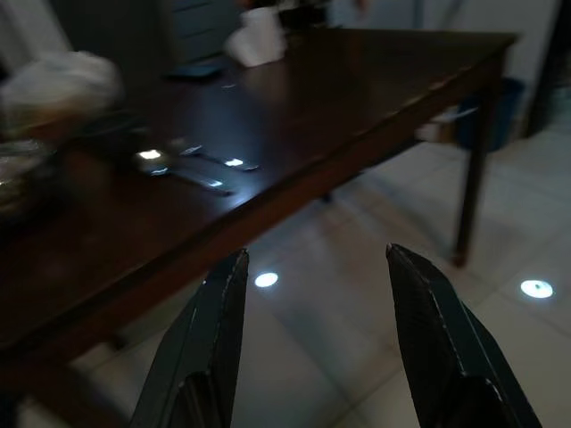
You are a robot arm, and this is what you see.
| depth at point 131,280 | 15 in. |
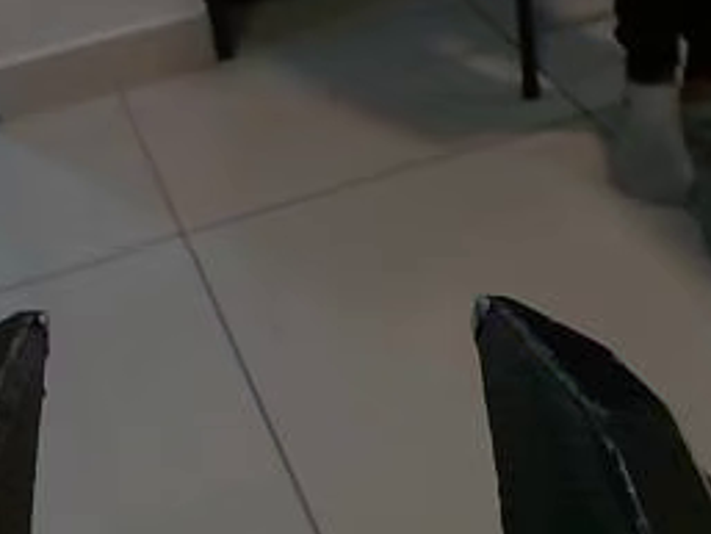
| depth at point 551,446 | 4 in. |
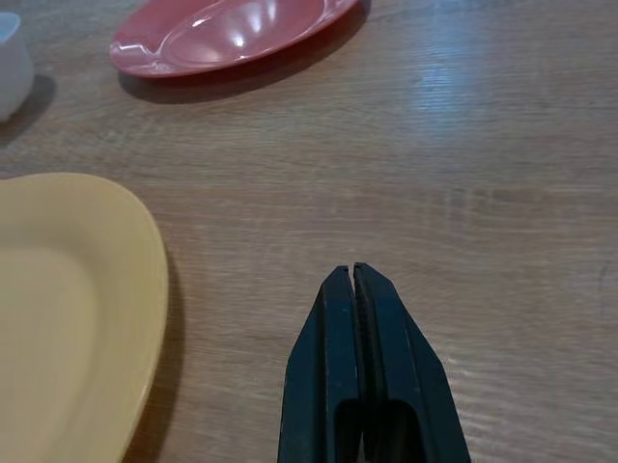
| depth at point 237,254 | 6 in. |
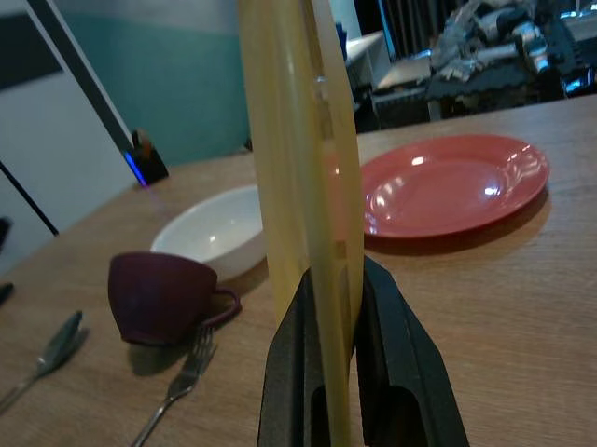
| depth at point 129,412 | 11 in. |
